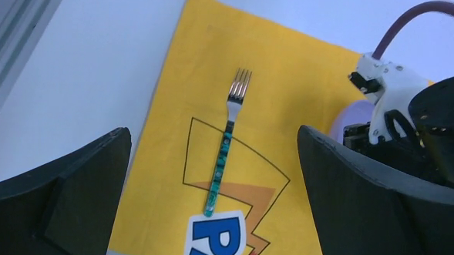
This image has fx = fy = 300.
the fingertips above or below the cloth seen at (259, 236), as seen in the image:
Above.
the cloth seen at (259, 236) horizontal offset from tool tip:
Right 64 mm.
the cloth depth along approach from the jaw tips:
35 mm.
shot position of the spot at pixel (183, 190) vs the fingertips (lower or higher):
Lower.
